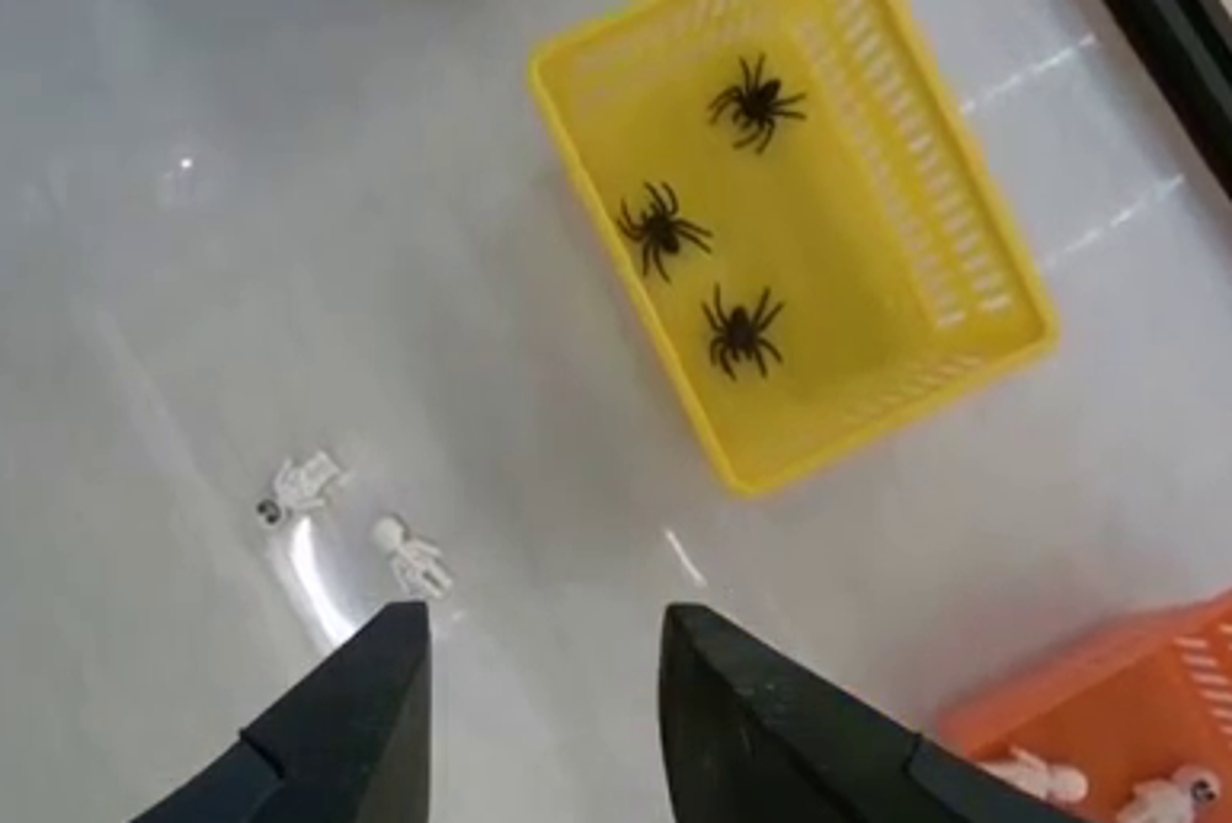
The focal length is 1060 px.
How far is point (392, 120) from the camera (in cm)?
37.6
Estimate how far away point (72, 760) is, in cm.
37.8
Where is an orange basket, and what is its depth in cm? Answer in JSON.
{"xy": [1192, 686], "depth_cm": 36.4}
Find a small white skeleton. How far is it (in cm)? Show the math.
Pixel: (417, 555)
Edges: (389, 517), (438, 596)
Apparent size = sqrt((438 - 389)^2 + (596 - 517)^2) = 93 px
Physical size: about 3.3 cm
Depth = focal length * physical size / apparent size = 1060 * 3.3 / 93 = 37.6 cm
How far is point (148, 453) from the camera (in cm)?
37.7
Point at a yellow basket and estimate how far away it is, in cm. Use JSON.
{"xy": [856, 219], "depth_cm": 36.6}
